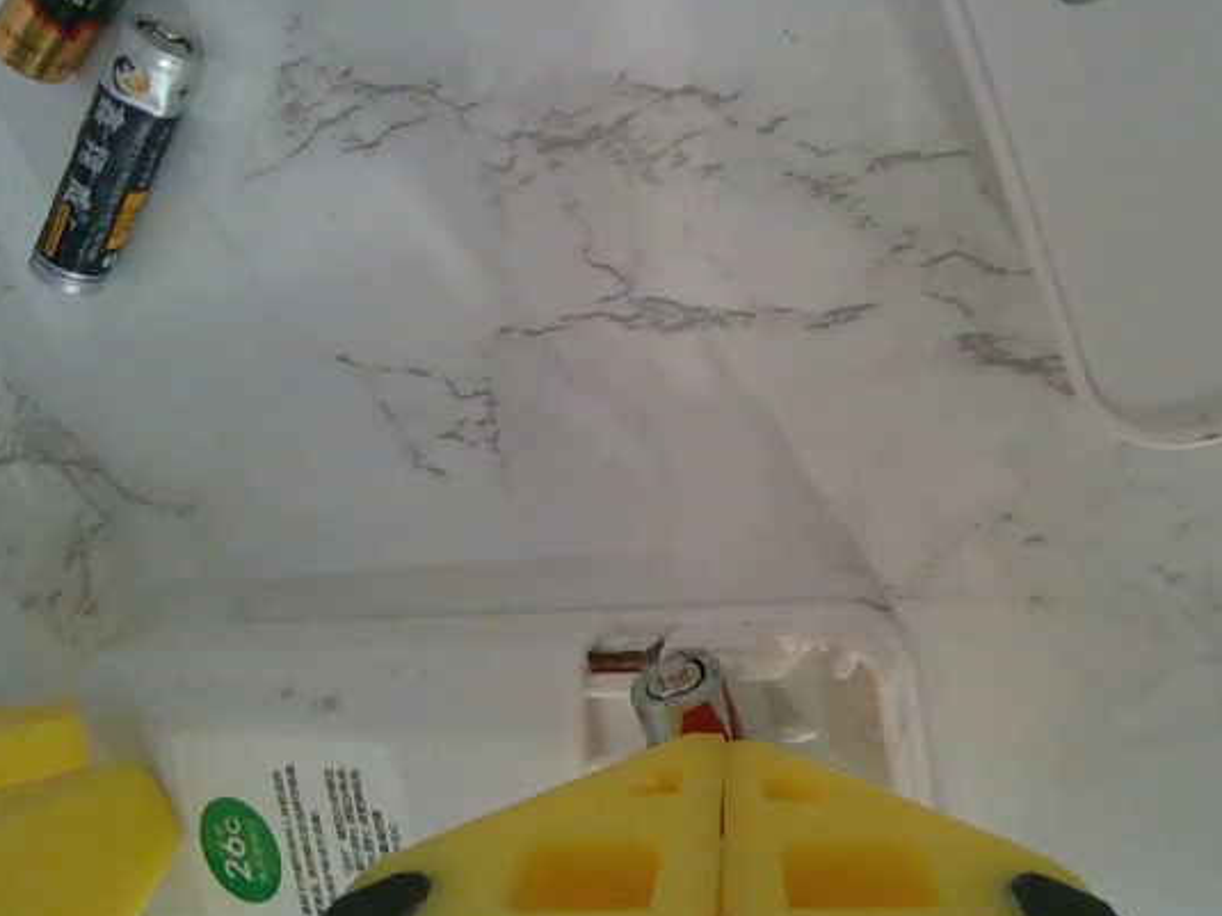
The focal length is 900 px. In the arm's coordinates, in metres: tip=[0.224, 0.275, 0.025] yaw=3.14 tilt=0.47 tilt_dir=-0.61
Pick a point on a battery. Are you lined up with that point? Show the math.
Battery: pixel (133, 117)
Where the gripper would land: (770, 727)
Offset right in the image ≈ -0.090 m
Offset up in the image ≈ 0.074 m
Image right, in the arm's axes = (cos(yaw), sin(yaw)) = (cos(3.14), sin(3.14)) = (-1.000, 0.002)
Image up, in the arm's axes = (-sin(yaw), cos(yaw)) = (-0.002, -1.000)
Move = offset right × image right + offset up × image up = -0.090 × (-1.000, 0.002) + 0.074 × (-0.002, -1.000) = (0.090, -0.074) m
Goal = tip + move = (0.224, 0.275) + (0.090, -0.074) = (0.314, 0.201) m
Length of the move = √(0.090² + (-0.074)²) = 0.117 m
Lined up (within 0.02 m)? 0.117 ≥ 0.02, so no
